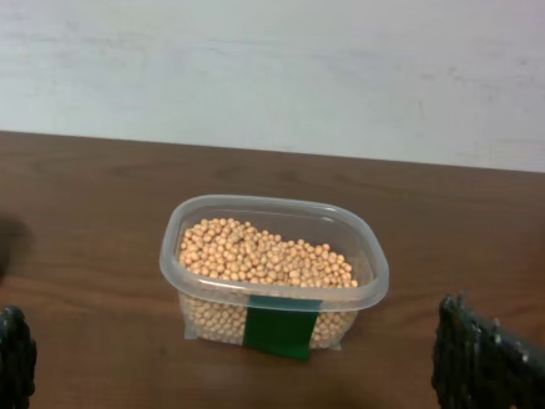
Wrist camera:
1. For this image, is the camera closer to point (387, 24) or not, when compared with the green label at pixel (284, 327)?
no
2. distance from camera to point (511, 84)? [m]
0.583 meters
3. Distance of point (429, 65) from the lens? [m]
0.563 meters
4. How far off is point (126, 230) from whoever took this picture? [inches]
15.8 inches
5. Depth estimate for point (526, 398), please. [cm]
6.7 centimeters
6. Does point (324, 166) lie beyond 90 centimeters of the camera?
no
